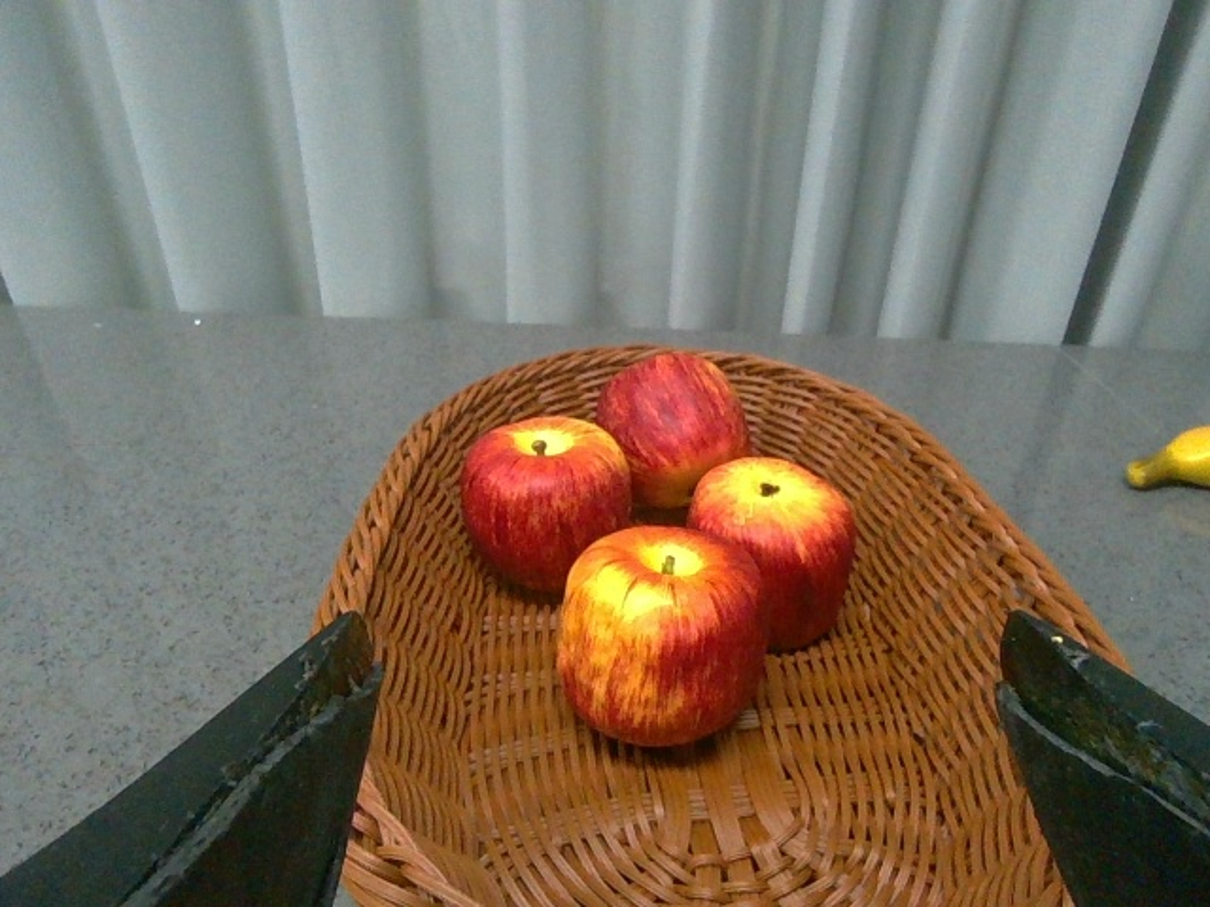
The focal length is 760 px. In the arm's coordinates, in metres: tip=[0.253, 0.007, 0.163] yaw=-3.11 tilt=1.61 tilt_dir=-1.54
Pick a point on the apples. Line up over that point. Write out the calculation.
Apples: pixel (662, 633)
Spot straight below the gripper: below the image
Error right in the image ~ 0.011 m
Error up in the image ~ 0.097 m
Image right, in the arm's axes = (cos(yaw), sin(yaw)) = (cos(-3.11), sin(-3.11)) = (-1.000, -0.032)
Image up, in the arm's axes = (-sin(yaw), cos(yaw)) = (0.032, -1.000)
Move = error right * image right + error up * image up = 0.011 * (-1.000, -0.032) + 0.097 * (0.032, -1.000) = (-0.008, -0.097) m
Target = tip + move = (0.253, 0.007) + (-0.008, -0.097) = (0.245, -0.090) m
Distance to move = sqrt((-0.008)**2 + (-0.097)**2) = 0.097 m
Lined up before moving (within 0.02 m)? 0.097 >= 0.02, so no
